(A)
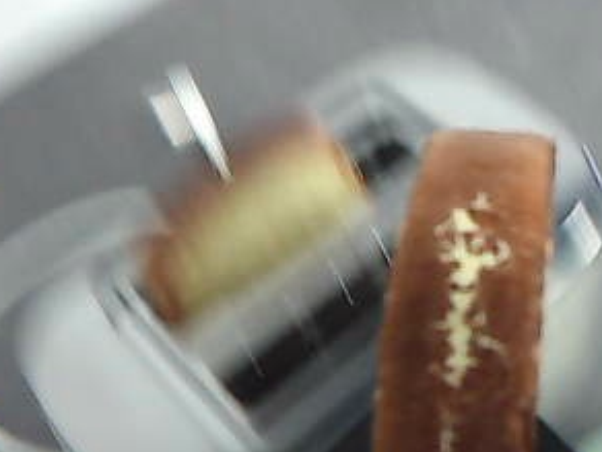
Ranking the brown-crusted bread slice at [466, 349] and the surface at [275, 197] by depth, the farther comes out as the surface at [275, 197].
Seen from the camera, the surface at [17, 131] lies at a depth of 72.4 cm.
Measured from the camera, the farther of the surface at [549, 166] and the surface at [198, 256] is the surface at [198, 256].
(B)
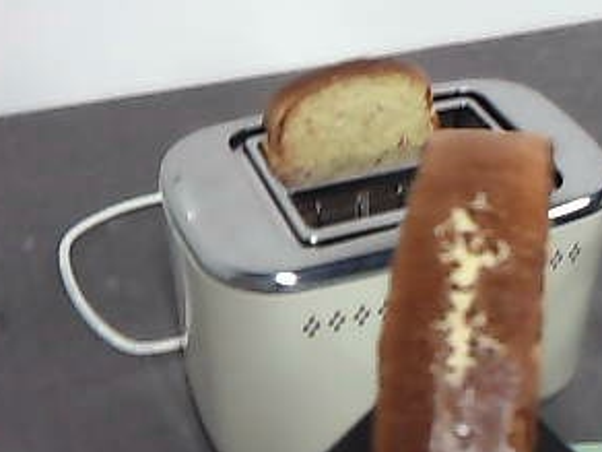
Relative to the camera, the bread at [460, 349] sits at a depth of 8.7 cm.
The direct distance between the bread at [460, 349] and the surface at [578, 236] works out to 43.7 cm.
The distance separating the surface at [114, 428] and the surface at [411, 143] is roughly 26.2 cm.
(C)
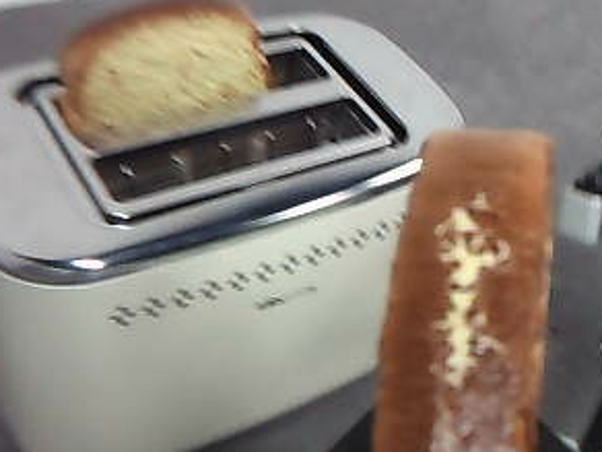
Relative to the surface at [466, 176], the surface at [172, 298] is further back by 34.3 cm.
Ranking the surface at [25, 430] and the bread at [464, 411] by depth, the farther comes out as the surface at [25, 430].
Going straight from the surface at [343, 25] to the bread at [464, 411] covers 48.8 cm.
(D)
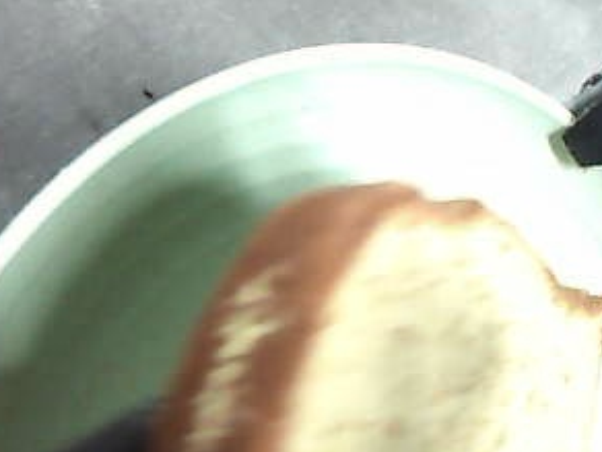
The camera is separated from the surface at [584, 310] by 12.7 cm.
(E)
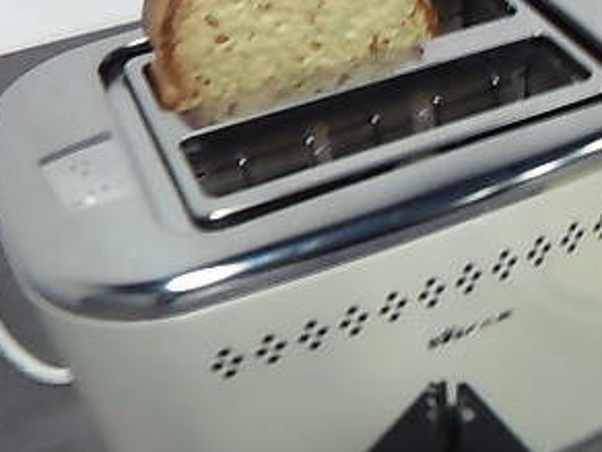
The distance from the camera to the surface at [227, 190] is 30.0 cm.
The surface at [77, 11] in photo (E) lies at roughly 75.2 cm from the camera.
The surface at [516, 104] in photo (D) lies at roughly 20.3 cm from the camera.
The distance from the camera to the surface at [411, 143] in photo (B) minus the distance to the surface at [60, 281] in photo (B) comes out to -17.8 cm.
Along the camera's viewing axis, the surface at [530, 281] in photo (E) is 31.0 cm out.
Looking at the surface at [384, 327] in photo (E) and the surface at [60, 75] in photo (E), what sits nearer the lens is the surface at [384, 327] in photo (E).
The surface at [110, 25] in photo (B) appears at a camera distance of 89.8 cm.
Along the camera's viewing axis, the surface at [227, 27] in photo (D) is 38.3 cm out.
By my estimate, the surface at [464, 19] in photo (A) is 69.8 cm from the camera.
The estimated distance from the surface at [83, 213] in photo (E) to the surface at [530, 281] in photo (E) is 14.5 cm.
